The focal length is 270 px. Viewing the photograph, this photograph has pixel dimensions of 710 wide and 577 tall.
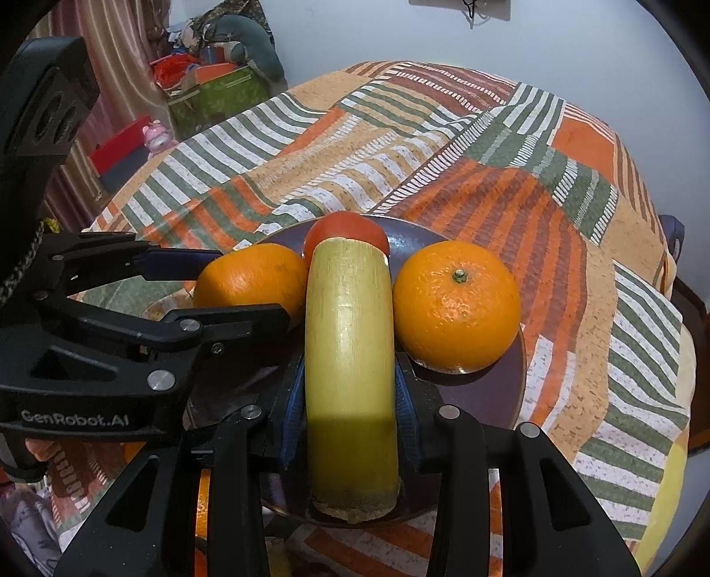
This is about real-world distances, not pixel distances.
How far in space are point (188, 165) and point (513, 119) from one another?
0.446 metres

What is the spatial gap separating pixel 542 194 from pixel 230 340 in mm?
291

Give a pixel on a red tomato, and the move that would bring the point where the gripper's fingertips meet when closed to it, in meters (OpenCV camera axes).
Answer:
(346, 227), offset (-0.001, -0.072, 0.014)

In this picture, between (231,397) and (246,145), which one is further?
(246,145)

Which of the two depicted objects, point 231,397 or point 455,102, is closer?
point 231,397

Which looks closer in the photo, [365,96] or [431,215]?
[431,215]

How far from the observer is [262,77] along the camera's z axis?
3.556 feet

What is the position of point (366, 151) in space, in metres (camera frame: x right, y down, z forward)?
(0.022, -0.163, 0.284)

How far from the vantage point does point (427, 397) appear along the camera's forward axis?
8.5cm

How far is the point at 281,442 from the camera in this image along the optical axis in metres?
0.067

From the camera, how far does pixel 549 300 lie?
148 millimetres

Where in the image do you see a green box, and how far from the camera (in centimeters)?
[218,96], 96.6 centimeters

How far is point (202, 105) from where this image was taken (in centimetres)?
96.3

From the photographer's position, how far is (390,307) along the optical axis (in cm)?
11.1

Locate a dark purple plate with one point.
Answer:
(488,391)

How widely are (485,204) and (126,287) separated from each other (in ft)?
1.067

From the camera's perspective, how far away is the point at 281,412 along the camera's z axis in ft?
0.253

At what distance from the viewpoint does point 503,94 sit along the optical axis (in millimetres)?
315

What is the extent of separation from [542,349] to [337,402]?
12.5cm

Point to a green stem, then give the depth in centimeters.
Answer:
[460,277], 11.0 centimeters

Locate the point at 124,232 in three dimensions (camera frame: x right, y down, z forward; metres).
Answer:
(-0.136, -0.038, 0.124)
